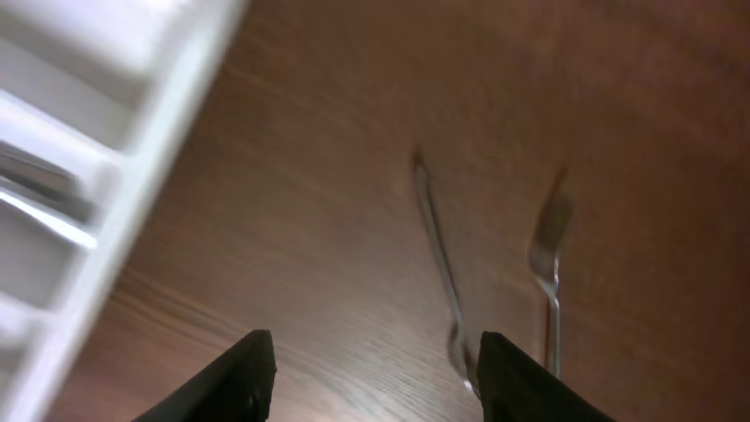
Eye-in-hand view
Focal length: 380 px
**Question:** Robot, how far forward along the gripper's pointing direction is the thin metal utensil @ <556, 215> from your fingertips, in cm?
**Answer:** 16.3 centimeters

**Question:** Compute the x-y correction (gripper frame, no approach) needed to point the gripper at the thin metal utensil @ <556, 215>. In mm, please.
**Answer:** right by 125 millimeters, down by 40 millimeters

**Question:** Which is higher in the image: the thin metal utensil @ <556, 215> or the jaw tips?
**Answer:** the thin metal utensil @ <556, 215>

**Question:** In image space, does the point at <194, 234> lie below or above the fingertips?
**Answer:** above

